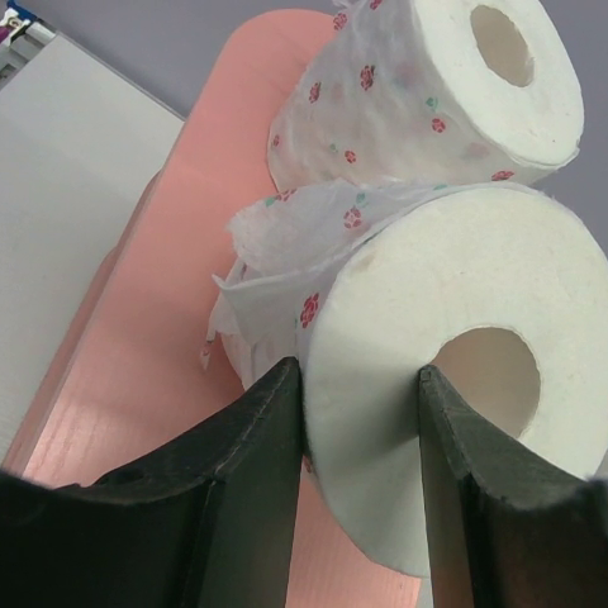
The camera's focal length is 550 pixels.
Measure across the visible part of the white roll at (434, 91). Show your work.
True size ≈ 13.4 cm
Opposite edges: (291, 95), (579, 88)
Apparent size = √((579 − 291)² + (95 − 88)²) = 288 px
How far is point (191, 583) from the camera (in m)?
0.06
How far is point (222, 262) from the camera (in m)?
0.25
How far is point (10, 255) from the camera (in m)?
0.52
